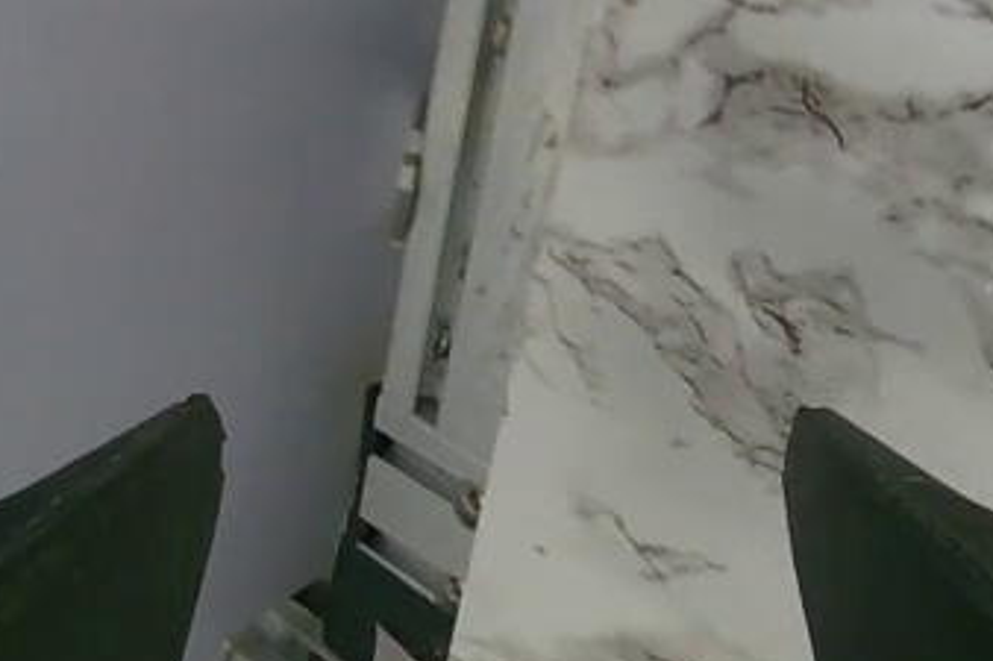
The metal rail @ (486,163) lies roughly 12.6 centimetres from the fingertips.
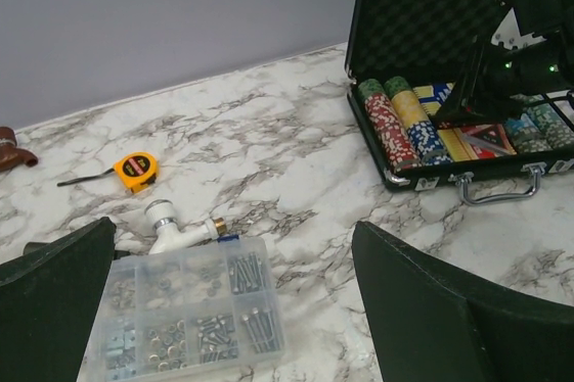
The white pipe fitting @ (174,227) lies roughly 37.2 centimetres from the fingertips.
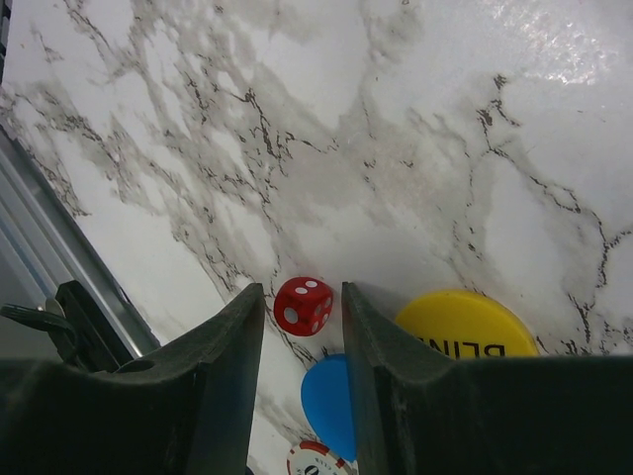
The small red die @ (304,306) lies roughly 0.7 centimetres from the fingertips.
